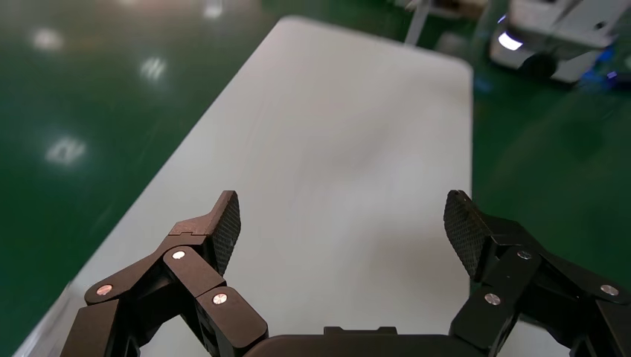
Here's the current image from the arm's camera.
| depth to the spot at pixel (289, 41) | 838 millimeters |
| depth at the spot at pixel (434, 95) | 830 millimeters |
| distant one of the spot at pixel (230, 98), the spot at pixel (335, 277) | The spot at pixel (230, 98) |
| the spot at pixel (362, 221)/the spot at pixel (247, 284) farther from lens | The spot at pixel (362, 221) |
| the spot at pixel (180, 168) camera range | 569 millimeters |
| d(the spot at pixel (180, 168), the spot at pixel (230, 98)) | 201 millimeters |
